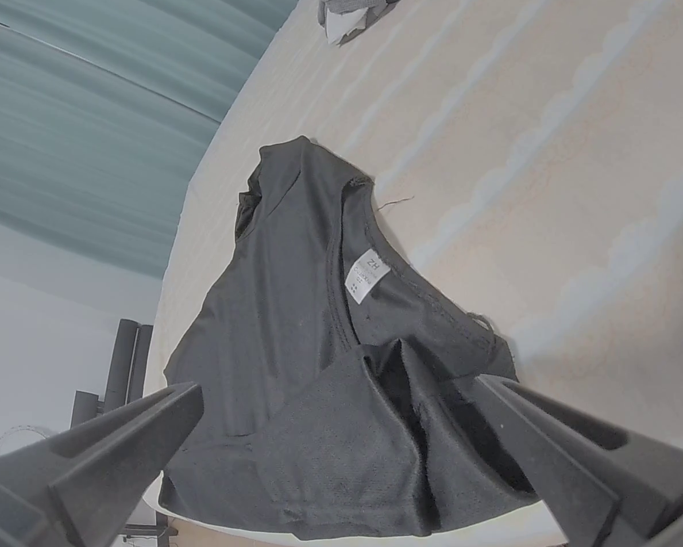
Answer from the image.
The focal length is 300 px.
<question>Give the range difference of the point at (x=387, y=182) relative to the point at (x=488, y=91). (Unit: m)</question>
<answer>0.06</answer>
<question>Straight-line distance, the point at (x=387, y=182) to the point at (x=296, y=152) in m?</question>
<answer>0.18</answer>
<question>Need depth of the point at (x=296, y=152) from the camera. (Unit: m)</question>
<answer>0.35</answer>
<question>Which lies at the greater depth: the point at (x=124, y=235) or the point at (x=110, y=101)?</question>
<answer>point at (x=124, y=235)</answer>
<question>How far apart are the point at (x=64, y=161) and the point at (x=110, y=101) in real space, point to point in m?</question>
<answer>0.61</answer>
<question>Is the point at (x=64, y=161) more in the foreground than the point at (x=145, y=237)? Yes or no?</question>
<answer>yes</answer>
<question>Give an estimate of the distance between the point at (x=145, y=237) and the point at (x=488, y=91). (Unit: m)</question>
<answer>2.65</answer>
